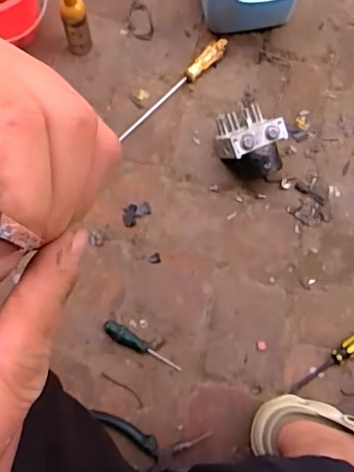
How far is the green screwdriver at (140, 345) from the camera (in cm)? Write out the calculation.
Edges: (103, 324), (181, 371)
Actual size parallel to the image plane ≈ 12.9 cm
Size in pixels = √((181 - 103)² + (371 - 324)²) = 91 px
Focal length ≈ 520 px
Distance = focal length × actual size / size in pixels = 520 × 12.9 / 91 = 73.7 cm
